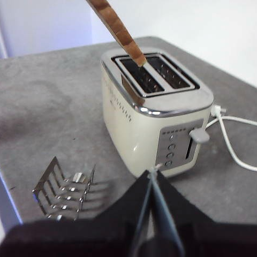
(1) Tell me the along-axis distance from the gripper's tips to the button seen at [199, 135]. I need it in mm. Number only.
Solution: 248
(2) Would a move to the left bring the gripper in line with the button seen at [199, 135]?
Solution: no
